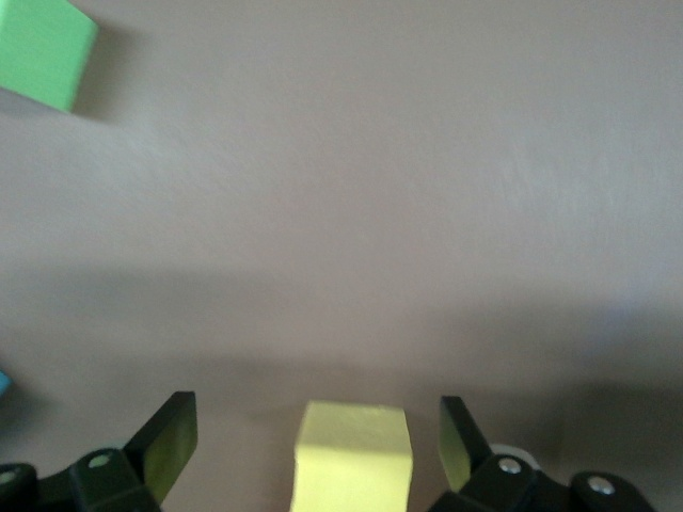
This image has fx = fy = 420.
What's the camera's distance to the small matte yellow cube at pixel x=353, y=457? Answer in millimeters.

209 mm.

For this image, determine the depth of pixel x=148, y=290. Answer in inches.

10.6 in.

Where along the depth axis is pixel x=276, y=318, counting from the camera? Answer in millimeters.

267 mm.

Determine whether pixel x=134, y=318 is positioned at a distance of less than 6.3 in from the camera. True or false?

False.

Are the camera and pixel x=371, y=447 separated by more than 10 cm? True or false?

True.

